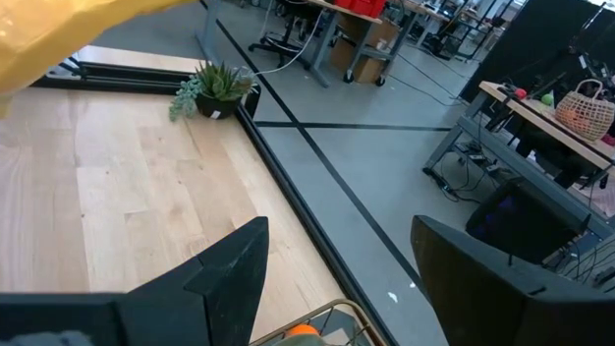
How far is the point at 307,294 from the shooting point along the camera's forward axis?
0.439 m

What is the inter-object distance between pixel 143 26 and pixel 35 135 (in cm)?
277.6

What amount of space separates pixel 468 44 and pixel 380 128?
3752 mm

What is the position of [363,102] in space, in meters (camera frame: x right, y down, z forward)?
(0.590, -0.734, 3.309)

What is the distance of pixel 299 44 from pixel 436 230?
365.3 centimetres

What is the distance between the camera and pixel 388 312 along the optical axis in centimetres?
150.0

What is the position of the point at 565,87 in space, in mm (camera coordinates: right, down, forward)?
(1925, -635, 2329)

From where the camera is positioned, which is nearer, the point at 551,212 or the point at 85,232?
the point at 85,232

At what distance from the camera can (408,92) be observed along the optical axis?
4.123 m

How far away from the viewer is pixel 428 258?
9.2 centimetres

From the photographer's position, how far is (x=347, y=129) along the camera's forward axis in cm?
274.3

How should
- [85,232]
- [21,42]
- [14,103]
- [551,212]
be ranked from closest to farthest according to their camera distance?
[21,42]
[85,232]
[14,103]
[551,212]

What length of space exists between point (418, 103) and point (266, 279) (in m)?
3.940

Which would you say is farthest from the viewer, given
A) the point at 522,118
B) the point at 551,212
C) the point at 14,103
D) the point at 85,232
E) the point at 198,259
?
the point at 522,118

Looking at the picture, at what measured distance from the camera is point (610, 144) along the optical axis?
207.4cm

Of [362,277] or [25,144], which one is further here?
[362,277]

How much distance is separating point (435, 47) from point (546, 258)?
15.622 feet

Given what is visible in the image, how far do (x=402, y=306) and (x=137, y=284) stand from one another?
1.466m

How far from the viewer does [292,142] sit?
2.268 m

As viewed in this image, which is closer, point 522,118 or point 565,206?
point 565,206

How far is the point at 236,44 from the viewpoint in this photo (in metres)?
3.179

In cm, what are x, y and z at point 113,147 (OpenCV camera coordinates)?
(-31.0, -4.0, 50.3)

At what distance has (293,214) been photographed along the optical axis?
543mm
